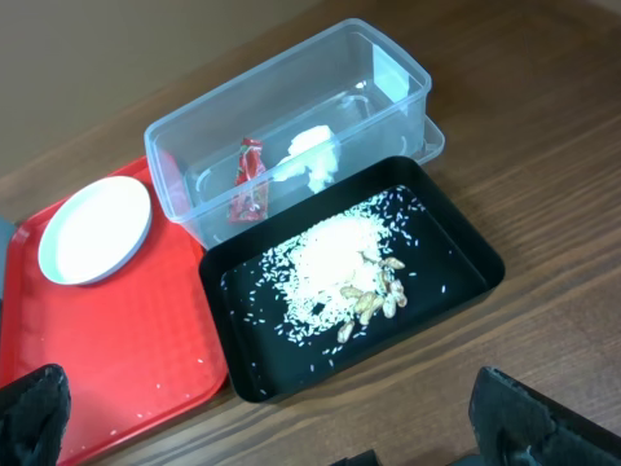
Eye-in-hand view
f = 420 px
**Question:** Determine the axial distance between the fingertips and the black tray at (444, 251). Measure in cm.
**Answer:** 31.0 cm ahead.

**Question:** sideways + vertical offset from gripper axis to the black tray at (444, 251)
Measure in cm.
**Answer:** You'd move 17.7 cm right and 12.5 cm down.

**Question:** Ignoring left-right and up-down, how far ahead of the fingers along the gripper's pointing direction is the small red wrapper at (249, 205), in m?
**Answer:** About 0.356 m, forward only.

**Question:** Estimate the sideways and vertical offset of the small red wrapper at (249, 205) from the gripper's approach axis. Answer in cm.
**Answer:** It's 2.4 cm left and 9.3 cm down.

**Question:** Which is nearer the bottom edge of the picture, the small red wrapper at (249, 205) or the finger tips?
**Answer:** The finger tips are closer to the bottom edge than the small red wrapper at (249, 205).

